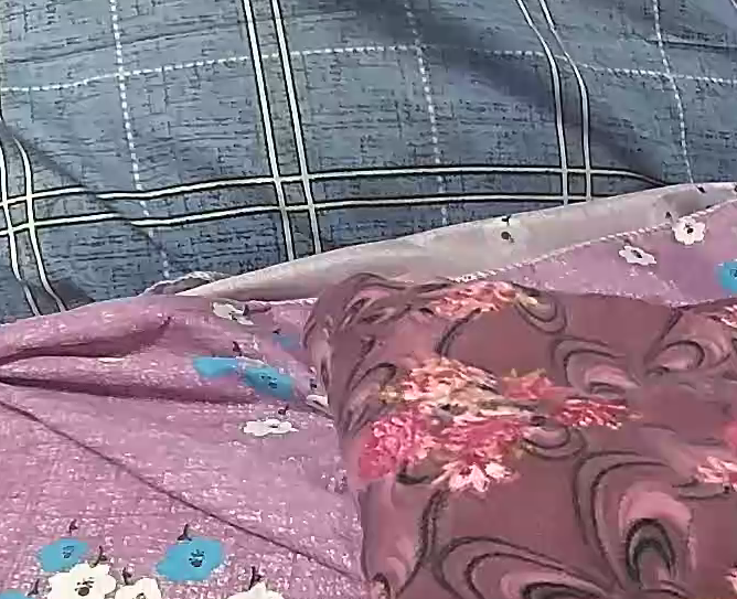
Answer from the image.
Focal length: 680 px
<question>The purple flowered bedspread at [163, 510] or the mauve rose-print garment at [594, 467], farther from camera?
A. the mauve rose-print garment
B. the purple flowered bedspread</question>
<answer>B.</answer>
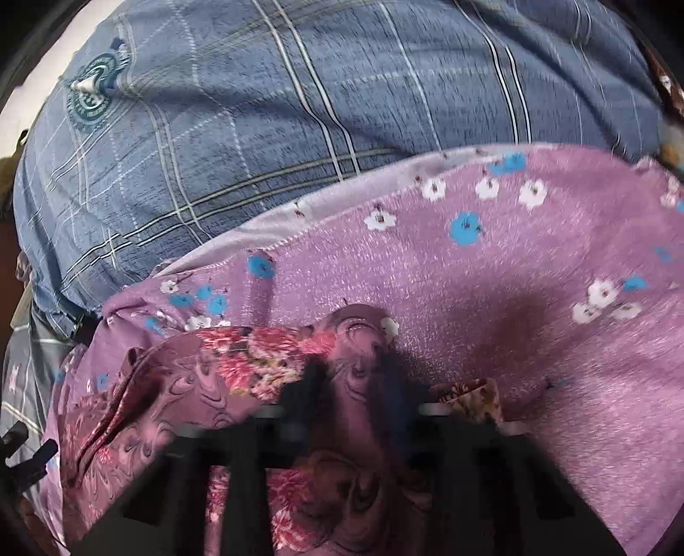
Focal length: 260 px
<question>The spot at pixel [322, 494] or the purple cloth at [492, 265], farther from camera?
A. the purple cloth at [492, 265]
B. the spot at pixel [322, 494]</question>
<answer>A.</answer>
